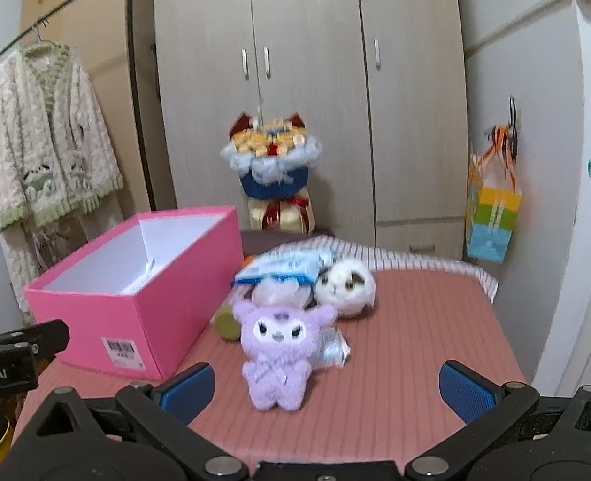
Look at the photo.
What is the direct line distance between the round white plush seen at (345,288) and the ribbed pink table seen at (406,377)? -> about 12.1 cm
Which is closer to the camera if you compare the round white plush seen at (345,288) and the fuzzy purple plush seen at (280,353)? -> the fuzzy purple plush
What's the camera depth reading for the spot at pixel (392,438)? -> about 24.3 cm
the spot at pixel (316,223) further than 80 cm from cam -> yes
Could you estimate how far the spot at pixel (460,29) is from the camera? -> about 95.2 cm
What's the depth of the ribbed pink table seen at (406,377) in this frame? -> about 31.1 cm
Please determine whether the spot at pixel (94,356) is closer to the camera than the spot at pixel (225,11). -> yes
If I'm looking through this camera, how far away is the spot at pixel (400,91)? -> about 105.4 cm
